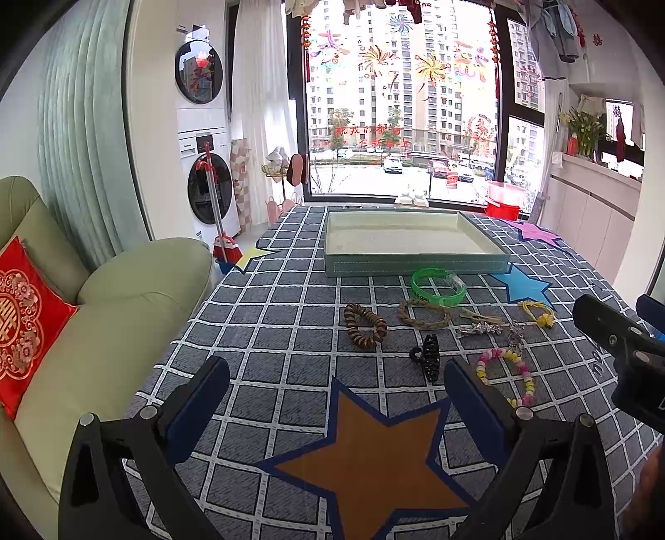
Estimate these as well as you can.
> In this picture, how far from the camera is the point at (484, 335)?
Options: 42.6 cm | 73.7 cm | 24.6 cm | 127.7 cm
24.6 cm
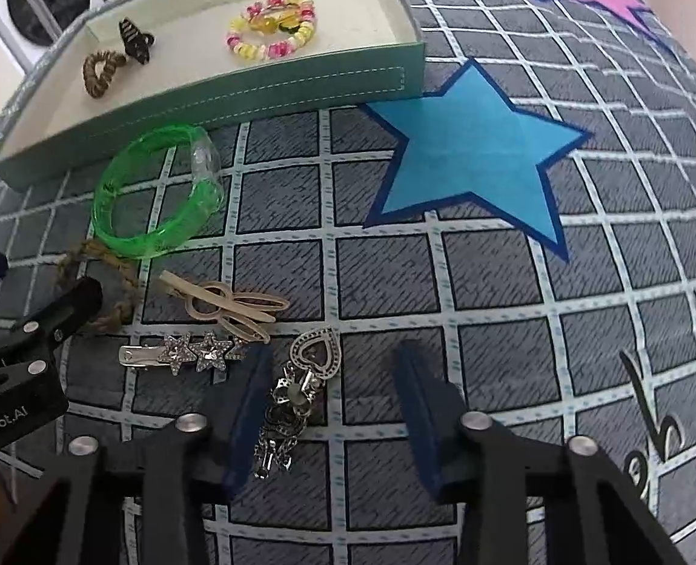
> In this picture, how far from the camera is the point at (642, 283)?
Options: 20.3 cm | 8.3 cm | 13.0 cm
13.0 cm
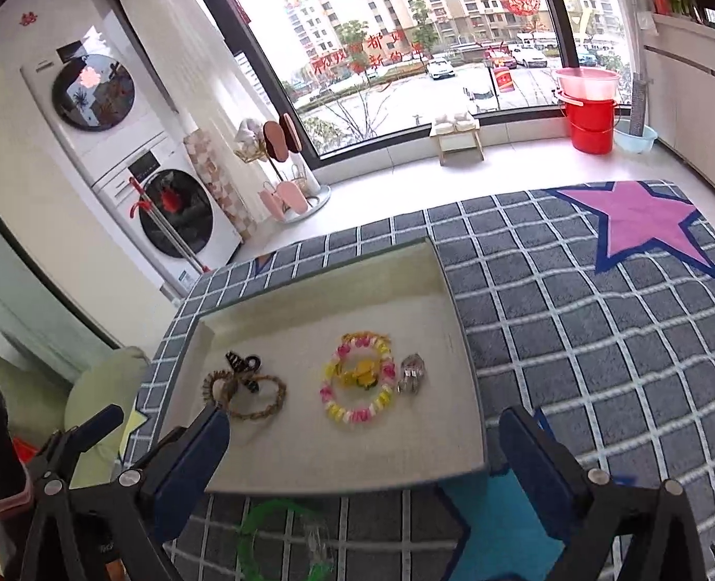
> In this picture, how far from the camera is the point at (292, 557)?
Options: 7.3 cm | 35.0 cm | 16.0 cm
16.0 cm
